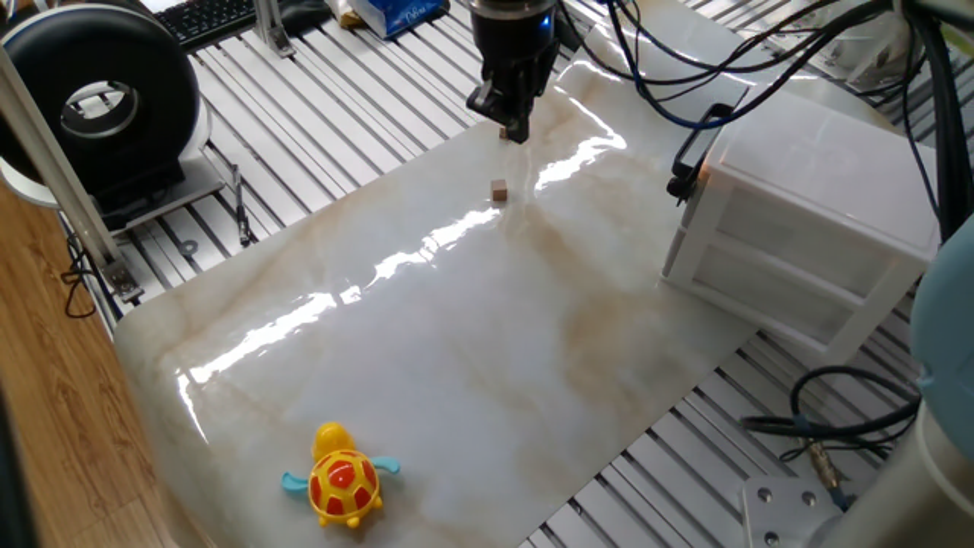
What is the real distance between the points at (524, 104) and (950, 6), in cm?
41.6
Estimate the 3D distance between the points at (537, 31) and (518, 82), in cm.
6.1
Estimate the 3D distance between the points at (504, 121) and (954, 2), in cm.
40.8
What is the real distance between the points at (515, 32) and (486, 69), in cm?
5.4
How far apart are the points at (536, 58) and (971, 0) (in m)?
0.389
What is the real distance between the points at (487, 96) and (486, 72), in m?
0.022
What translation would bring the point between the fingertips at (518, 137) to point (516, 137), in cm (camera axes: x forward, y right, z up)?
-1.6, -0.2, -0.3
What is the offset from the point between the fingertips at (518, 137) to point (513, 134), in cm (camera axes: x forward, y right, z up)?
-2.1, -0.6, -0.1
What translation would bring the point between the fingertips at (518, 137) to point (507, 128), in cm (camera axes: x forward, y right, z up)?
-2.2, -1.2, 0.5
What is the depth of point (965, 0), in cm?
34.1
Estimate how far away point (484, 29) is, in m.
0.620
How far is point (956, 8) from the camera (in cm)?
34.8
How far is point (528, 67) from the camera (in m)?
0.682
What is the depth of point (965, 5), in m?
0.342
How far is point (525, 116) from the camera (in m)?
0.728
